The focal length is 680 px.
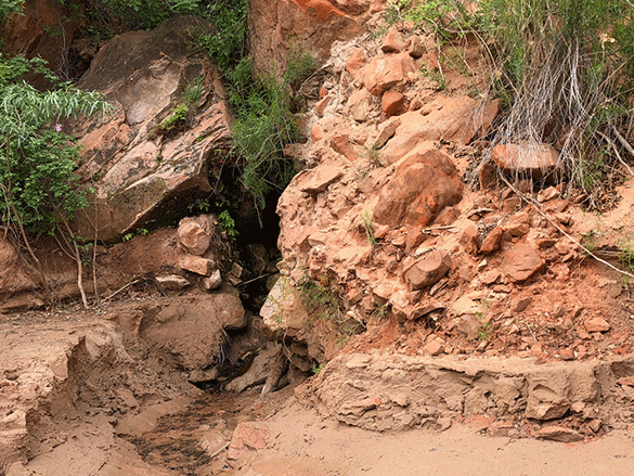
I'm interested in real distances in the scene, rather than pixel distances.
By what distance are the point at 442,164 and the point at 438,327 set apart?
1162 mm

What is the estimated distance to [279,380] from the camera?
6.36m

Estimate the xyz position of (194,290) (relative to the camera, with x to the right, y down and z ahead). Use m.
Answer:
(-1.31, 0.56, 7.16)

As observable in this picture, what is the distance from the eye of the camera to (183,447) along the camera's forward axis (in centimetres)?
527

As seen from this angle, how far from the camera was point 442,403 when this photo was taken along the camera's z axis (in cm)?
406

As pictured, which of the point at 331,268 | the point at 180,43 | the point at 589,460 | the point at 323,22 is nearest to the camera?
the point at 589,460

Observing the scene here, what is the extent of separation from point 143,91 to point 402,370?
4828 mm

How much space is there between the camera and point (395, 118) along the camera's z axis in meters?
5.44

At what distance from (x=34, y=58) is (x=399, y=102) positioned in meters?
4.47

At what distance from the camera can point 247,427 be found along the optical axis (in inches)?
196

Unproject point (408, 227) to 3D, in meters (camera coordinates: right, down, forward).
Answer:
(0.63, -0.08, 4.78)

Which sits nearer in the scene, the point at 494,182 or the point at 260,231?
the point at 494,182

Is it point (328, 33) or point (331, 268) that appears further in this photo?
point (328, 33)

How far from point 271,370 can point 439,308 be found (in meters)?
2.59

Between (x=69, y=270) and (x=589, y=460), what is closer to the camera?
(x=589, y=460)

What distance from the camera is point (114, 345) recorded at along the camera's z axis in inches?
237

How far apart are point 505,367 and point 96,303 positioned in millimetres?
4586

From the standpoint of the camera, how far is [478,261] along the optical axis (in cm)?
441

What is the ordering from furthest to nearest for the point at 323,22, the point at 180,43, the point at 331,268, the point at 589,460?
the point at 180,43
the point at 323,22
the point at 331,268
the point at 589,460

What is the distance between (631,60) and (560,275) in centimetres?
148

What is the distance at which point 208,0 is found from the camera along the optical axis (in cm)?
848

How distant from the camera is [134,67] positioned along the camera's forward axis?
7757 mm

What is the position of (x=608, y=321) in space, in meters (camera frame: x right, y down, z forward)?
(1.66, 0.48, 3.99)
